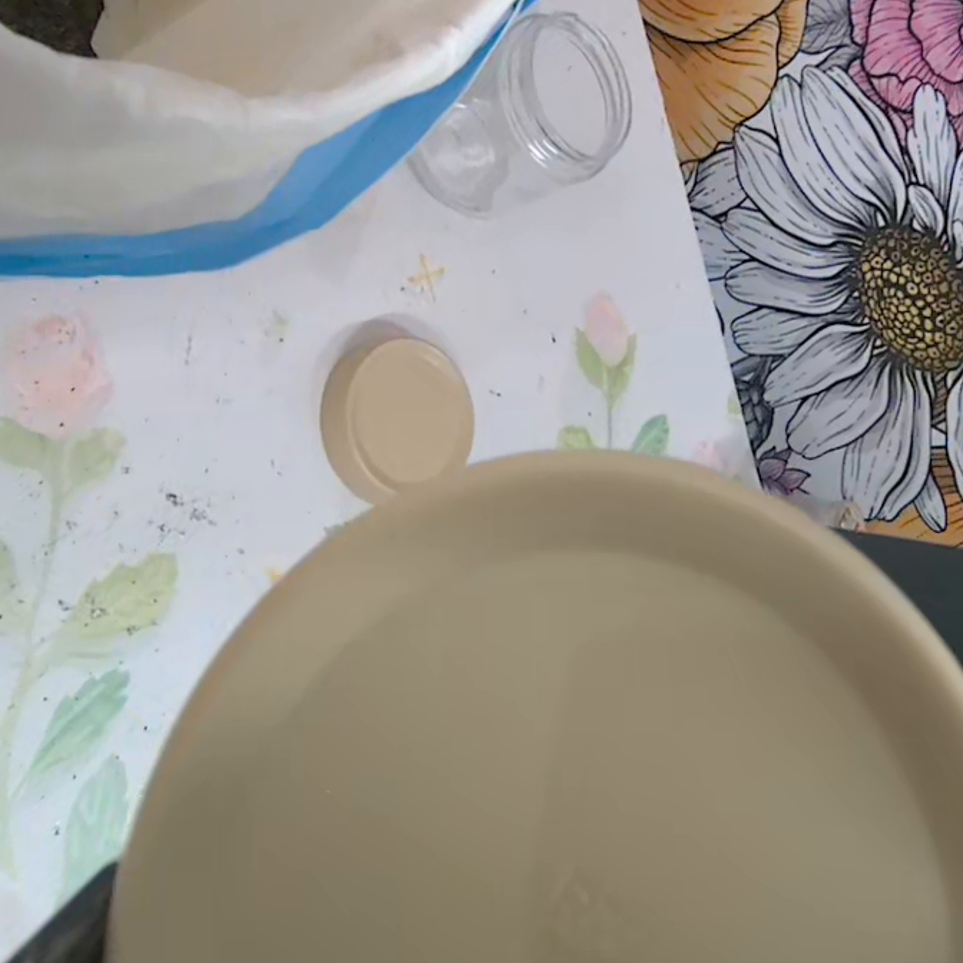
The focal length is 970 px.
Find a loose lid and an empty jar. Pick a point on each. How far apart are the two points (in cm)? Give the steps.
Loose lid: at (399, 411), depth: about 50.0 cm
Empty jar: at (528, 132), depth: about 48.5 cm
Offset in the image plane: about 14.8 cm
Depth offset = 50.0 - 48.5 = 1.5 cm
Distance = sqrt(offset in the image plane^2 + depth offset^2) = sqrt(14.8^2 + 1.5^2) = 14.9 cm
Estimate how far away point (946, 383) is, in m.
0.688
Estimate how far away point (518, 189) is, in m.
0.588
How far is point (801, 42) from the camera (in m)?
0.701
